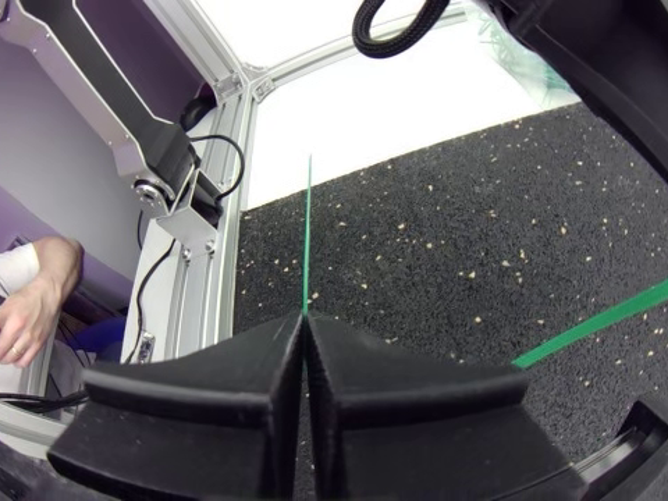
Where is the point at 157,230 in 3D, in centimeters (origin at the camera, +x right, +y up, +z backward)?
(-31.0, 3.3, -49.8)

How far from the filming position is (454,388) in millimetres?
41

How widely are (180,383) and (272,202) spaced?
0.37 metres

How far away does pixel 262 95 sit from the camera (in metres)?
0.58

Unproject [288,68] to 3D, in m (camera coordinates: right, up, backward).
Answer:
(-0.089, 0.377, -0.576)

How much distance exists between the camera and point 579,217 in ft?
0.76

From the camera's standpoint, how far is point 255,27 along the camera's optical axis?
1.692 ft

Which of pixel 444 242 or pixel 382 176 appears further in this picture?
pixel 382 176

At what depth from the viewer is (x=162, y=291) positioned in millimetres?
410

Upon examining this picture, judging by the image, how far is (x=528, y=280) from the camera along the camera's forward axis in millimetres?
230

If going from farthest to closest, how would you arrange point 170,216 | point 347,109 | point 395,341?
1. point 347,109
2. point 170,216
3. point 395,341

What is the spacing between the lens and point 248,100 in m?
0.54

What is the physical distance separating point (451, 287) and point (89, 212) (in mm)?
1475

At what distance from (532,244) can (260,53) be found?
62.0 centimetres

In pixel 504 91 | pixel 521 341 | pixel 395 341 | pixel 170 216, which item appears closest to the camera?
pixel 521 341

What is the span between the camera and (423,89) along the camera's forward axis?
0.41 metres

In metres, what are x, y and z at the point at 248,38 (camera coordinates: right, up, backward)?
(-0.171, 0.442, -0.534)

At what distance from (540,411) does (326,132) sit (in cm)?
43.1

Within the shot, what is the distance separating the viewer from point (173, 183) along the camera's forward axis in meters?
0.31

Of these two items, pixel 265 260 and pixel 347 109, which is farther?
pixel 347 109

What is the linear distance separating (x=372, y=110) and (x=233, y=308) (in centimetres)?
33.3

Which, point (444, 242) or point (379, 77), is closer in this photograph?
point (444, 242)

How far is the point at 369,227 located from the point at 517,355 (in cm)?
18.7
